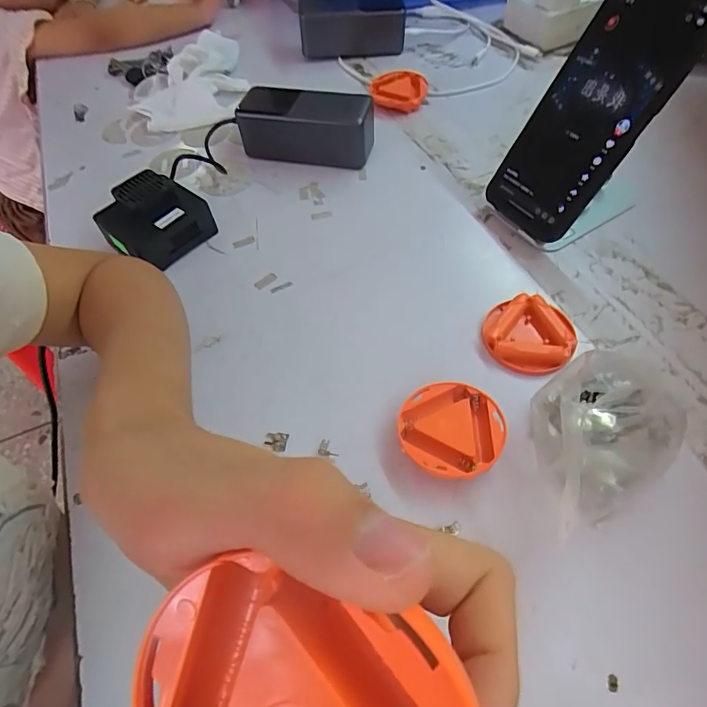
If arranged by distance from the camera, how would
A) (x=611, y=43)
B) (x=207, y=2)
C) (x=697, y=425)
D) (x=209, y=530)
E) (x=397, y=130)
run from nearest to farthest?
1. (x=209, y=530)
2. (x=697, y=425)
3. (x=611, y=43)
4. (x=397, y=130)
5. (x=207, y=2)

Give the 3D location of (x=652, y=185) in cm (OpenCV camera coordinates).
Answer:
(27.2, -15.3, 41.4)

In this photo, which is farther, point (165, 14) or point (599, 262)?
point (165, 14)

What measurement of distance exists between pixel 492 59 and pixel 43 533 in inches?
26.51

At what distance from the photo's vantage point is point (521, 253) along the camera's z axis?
1.277 ft

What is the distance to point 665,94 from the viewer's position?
1.031 feet

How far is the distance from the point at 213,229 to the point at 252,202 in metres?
0.054

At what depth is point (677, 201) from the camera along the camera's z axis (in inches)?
16.26

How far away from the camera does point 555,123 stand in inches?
14.11

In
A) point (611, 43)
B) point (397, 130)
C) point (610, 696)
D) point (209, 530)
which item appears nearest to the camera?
point (209, 530)

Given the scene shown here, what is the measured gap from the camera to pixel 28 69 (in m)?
0.619

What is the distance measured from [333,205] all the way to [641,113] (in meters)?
0.249

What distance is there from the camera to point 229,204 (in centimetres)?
44.3

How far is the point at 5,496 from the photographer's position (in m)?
0.236

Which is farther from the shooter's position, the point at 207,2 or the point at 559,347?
the point at 207,2

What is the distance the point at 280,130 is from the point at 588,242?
30.4 cm

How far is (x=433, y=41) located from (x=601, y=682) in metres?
0.668

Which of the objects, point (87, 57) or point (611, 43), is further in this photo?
point (87, 57)

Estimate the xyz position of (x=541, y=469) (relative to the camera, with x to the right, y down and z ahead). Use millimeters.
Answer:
(113, 70, 272)

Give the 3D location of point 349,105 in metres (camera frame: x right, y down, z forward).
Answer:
(-0.004, -0.237, 0.435)

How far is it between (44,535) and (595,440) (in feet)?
1.086

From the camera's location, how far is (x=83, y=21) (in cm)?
61.4

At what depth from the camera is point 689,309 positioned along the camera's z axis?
345 mm
